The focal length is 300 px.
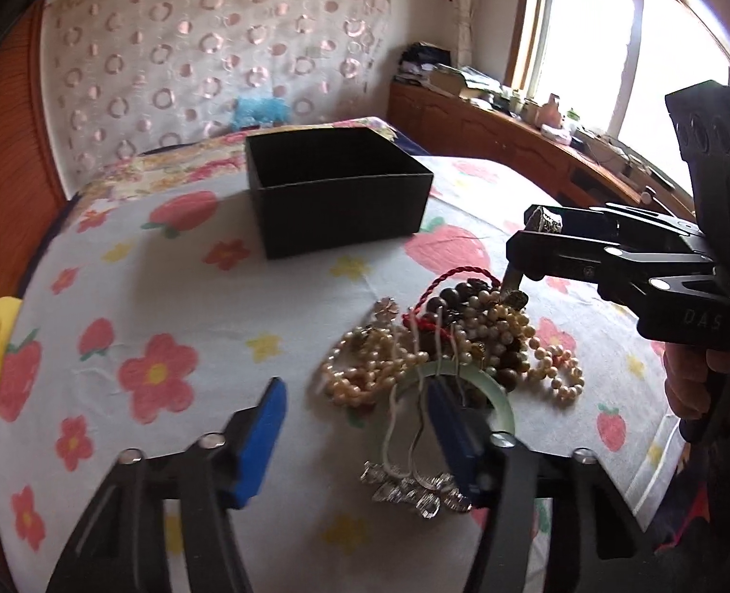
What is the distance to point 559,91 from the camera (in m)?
1.253

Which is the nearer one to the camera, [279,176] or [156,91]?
[279,176]

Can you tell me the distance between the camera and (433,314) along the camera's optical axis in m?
0.172

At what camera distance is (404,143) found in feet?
3.970

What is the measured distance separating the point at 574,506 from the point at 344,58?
7.413ft

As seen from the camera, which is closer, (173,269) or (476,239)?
(173,269)

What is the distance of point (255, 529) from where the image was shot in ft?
0.297

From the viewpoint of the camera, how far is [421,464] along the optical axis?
121 millimetres

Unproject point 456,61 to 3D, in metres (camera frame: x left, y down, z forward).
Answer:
(-0.644, -1.645, 1.515)

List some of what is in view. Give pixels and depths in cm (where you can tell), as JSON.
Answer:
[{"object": "pale green bangle", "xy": [496, 390]}, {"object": "cluttered wooden cabinet", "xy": [503, 129], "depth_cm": 121.6}]

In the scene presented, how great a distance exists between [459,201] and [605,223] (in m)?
0.187

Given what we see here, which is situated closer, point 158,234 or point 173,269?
point 173,269

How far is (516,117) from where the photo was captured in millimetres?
1352

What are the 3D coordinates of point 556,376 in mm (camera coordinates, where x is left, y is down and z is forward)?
(-126, 51, 161)

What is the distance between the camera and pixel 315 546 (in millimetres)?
90

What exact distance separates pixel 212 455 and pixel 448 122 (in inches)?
75.26

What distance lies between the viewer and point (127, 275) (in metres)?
0.177

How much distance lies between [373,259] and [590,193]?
4.151ft
